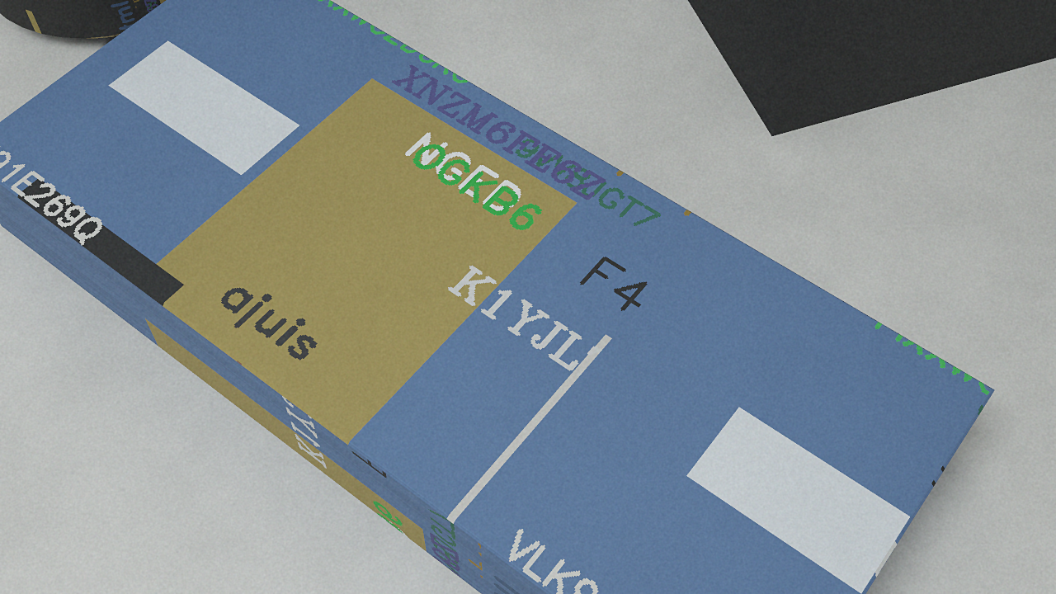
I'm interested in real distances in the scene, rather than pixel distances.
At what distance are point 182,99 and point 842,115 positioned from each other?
199mm

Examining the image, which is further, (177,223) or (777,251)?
(777,251)

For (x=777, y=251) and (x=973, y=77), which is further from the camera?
(x=973, y=77)

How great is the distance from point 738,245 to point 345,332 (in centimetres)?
10.2

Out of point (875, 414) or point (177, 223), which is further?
point (177, 223)

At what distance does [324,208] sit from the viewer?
30.9 centimetres

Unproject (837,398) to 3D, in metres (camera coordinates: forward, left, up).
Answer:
(0.280, -0.073, -0.024)

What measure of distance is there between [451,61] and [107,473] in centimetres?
16.8

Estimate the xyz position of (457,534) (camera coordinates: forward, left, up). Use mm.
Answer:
(266, 16, -53)

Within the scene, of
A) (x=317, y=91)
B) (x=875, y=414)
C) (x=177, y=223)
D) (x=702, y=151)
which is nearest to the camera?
(x=875, y=414)

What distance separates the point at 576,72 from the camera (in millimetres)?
384

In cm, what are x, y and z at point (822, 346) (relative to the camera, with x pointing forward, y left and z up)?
(28.8, -7.1, -1.2)

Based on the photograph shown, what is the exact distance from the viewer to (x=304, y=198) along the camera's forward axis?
0.311 m

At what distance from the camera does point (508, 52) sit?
0.388 meters

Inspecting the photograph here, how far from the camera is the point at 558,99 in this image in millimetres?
377

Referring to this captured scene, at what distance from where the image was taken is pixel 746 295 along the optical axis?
295mm

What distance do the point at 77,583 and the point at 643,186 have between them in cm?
17.3

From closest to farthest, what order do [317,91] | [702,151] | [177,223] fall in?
1. [177,223]
2. [317,91]
3. [702,151]

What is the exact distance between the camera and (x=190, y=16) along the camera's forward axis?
1.140 feet

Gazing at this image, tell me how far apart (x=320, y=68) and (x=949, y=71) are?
195 millimetres

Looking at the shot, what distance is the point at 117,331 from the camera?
0.328 meters

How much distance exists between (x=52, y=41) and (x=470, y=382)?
206 mm

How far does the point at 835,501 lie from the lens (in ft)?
0.871
